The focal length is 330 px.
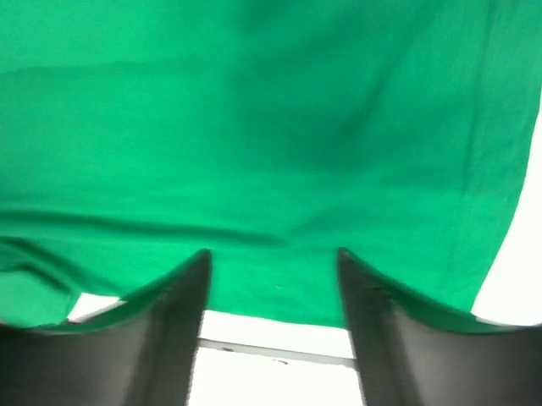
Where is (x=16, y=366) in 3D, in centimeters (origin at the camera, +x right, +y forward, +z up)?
(-3.5, 4.4, -2.1)

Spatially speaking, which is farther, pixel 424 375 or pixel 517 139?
pixel 517 139

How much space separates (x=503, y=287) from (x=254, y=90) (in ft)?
0.63

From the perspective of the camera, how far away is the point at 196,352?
0.413ft

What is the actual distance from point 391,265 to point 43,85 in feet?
0.80

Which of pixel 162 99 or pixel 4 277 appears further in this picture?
pixel 4 277

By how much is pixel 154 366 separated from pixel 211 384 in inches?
12.75

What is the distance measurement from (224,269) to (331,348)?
11.9cm

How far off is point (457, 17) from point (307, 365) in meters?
0.28

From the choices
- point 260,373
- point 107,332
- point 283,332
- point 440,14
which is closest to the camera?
point 107,332

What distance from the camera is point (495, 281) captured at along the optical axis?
206 mm

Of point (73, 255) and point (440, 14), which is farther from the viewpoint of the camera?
point (73, 255)

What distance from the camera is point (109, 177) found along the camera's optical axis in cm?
23.1

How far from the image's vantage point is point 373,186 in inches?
7.37

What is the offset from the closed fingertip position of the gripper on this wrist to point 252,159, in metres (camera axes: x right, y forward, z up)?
(-0.013, 0.046, 0.047)

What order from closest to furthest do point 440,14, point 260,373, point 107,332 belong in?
point 107,332 < point 440,14 < point 260,373

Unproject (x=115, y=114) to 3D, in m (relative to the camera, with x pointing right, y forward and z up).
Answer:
(-0.098, 0.200, 0.057)

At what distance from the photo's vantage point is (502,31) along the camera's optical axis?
0.13 metres

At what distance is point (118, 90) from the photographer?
18.9 cm

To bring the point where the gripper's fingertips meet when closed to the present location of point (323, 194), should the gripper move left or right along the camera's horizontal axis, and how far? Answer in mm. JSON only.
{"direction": "right", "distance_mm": 28}

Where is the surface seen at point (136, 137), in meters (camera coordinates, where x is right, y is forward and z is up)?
(-0.088, 0.206, 0.044)

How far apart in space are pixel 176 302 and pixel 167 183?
136 millimetres

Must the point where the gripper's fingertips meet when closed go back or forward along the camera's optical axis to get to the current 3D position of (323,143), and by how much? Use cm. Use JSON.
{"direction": "forward", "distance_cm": 3.0}

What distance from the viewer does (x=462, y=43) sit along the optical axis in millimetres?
138

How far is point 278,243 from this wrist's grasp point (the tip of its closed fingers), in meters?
0.08

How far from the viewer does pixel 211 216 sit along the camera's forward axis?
23.0cm

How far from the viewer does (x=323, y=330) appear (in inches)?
10.81
